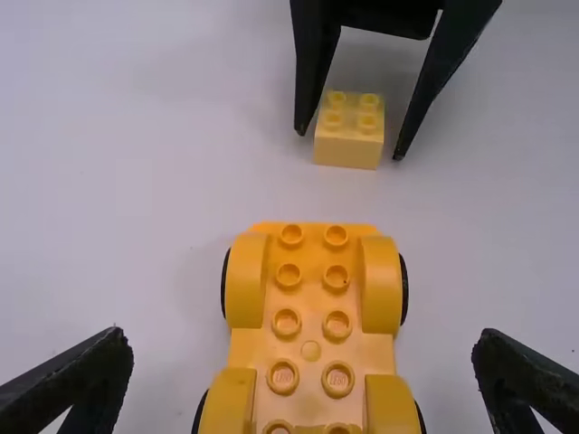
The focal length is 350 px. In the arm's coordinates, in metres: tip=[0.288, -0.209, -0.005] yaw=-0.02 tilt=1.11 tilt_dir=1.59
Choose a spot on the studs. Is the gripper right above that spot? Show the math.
Studs: at (286, 323)
Going straight down, the gripper lands at: (302, 362)
Gap right in the picture ≈ -0.005 m
Gap up in the picture ≈ 0.012 m
Picture right, in the arm's axes = (cos(yaw), sin(yaw)) = (cos(-0.02), sin(-0.02)) = (1.000, -0.020)
Picture up, in the arm's axes = (-sin(yaw), cos(yaw)) = (0.020, 1.000)
Move = gap right × picture right + gap up × picture up = -0.005 × (1.000, -0.020) + 0.012 × (0.020, 1.000) = (-0.005, 0.012) m
Target = tip + move = (0.288, -0.209) + (-0.005, 0.012) = (0.283, -0.197) m
Distance to move = √((-0.005)² + 0.012²) = 0.013 m
Lined up (within 0.02 m)? 0.013 < 0.02, so yes
